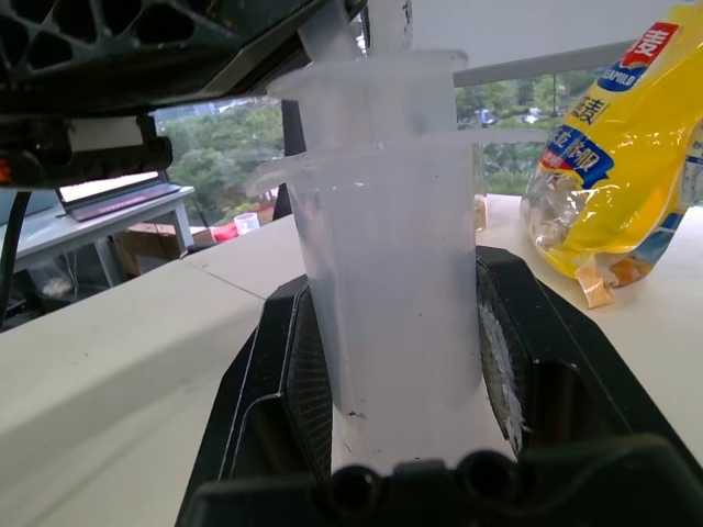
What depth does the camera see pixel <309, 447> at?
I'd say 64 millimeters.
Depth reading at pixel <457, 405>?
84 millimeters or so.
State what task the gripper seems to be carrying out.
Gripping or stacking plastic cups
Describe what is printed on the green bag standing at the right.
The bag at the right is actually yellow, not green, with red and blue logos and dark lettering printed on it.
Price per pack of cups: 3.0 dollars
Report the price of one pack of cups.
One pack of cups costs 3.0 dollars.
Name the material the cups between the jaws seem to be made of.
Translucent plastic
